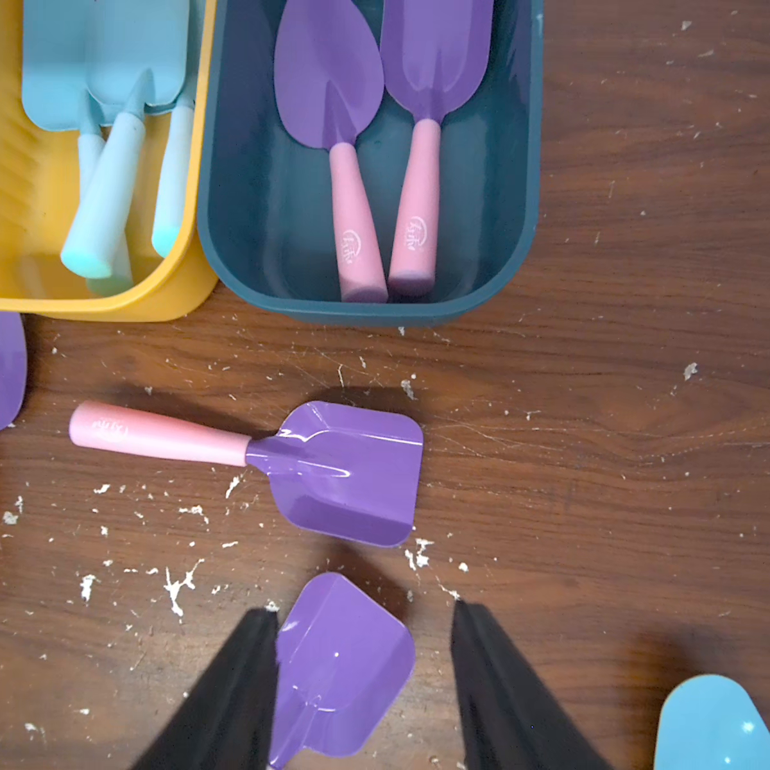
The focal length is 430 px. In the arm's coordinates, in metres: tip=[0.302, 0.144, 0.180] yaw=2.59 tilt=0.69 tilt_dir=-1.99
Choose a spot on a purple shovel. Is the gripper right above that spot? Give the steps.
Purple shovel: pixel (435, 33)
Spot straight below the gripper: (376, 547)
Offset right in the image ~ 0.039 m
Offset up in the image ~ 0.291 m
Image right, in the arm's axes = (cos(yaw), sin(yaw)) = (cos(2.59), sin(2.59)) = (-0.852, 0.524)
Image up, in the arm's axes = (-sin(yaw), cos(yaw)) = (-0.524, -0.852)
Move = offset right * image right + offset up * image up = 0.039 * (-0.852, 0.524) + 0.291 * (-0.524, -0.852) = (-0.186, -0.227) m
New position = tip + move = (0.302, 0.144) + (-0.186, -0.227) = (0.116, -0.083) m
Distance to move = sqrt((-0.186)**2 + (-0.227)**2) = 0.293 m
Lined up (within 0.02 m)? 0.293 >= 0.02, so no
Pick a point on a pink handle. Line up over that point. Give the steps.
Pink handle: pixel (114, 428)
Spot straight below the gripper: (376, 547)
Offset right in the image ~ -0.154 m
Offset up in the image ~ 0.060 m
Image right, in the arm's axes = (cos(yaw), sin(yaw)) = (cos(2.59), sin(2.59)) = (-0.852, 0.524)
Image up, in the arm's axes = (-sin(yaw), cos(yaw)) = (-0.524, -0.852)
Move = offset right * image right + offset up * image up = -0.154 * (-0.852, 0.524) + 0.060 * (-0.524, -0.852) = (0.100, -0.132) m
New position = tip + move = (0.302, 0.144) + (0.100, -0.132) = (0.402, 0.012) m
Distance to move = sqrt(0.100**2 + (-0.132)**2) = 0.166 m
Lined up to begin with (within 0.02 m)? 0.166 >= 0.02, so no
